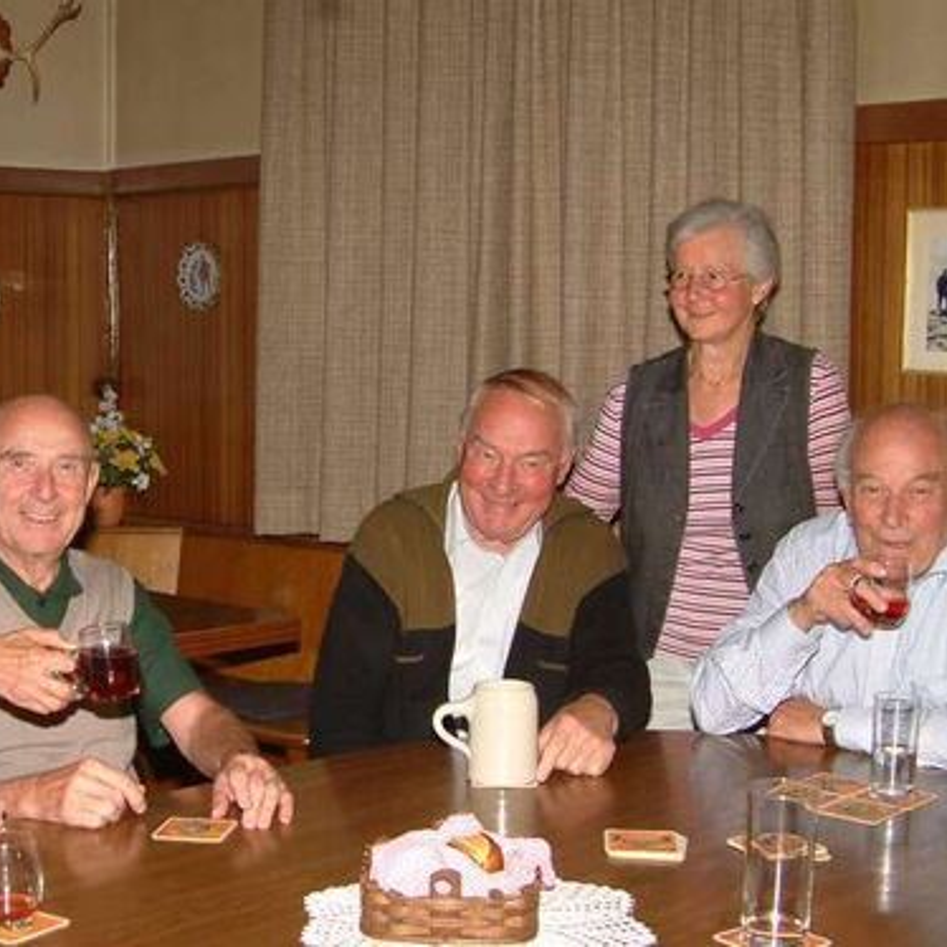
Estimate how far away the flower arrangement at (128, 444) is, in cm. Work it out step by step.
Edges: (99, 384), (144, 492)
Real span ~ 41.2 cm
Apparent span = sqrt((144 - 99)**2 + (492 - 384)**2) = 117 px
Focal length ~ 1800 px
Distance from the camera = focal length * real span / apparent span = 1800 * 41.2 / 117 = 633.8 cm
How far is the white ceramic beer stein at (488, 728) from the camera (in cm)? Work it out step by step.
Edges: (487, 680), (487, 788)
Real span ~ 17.0 cm
Apparent span = 788 - 680 = 108 px
Distance from the camera = focal length * real span / apparent span = 1800 * 17.0 / 108 = 283.3 cm
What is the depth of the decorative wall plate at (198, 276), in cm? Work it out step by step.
Edges: (198, 242), (198, 310)
Real span ~ 25.9 cm
Apparent span = 310 - 242 = 68 px
Distance from the camera = focal length * real span / apparent span = 1800 * 25.9 / 68 = 685.6 cm
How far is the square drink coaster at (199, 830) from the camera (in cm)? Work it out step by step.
Edges: (154, 828), (234, 832)
Real span ~ 11.6 cm
Apparent span = sqrt((234 - 154)**2 + (832 - 828)**2) = 80 px
Distance from the camera = focal length * real span / apparent span = 1800 * 11.6 / 80 = 261.0 cm
